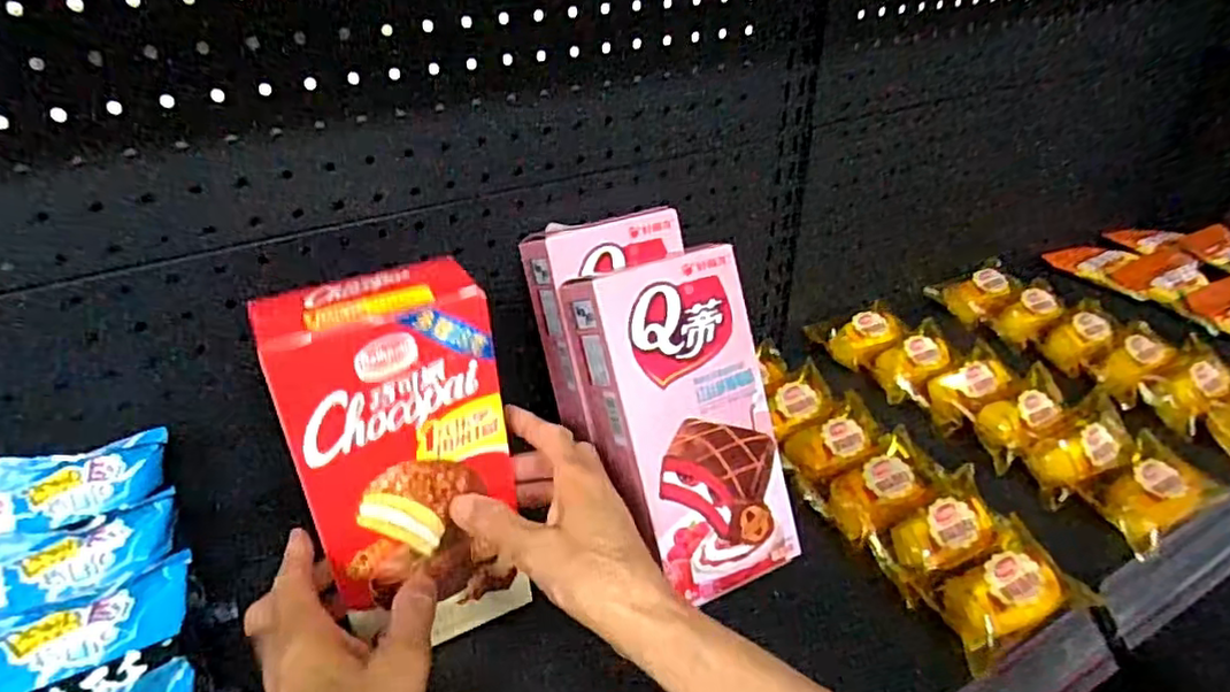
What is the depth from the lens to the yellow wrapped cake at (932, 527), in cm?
53.1
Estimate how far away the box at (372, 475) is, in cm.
44.5
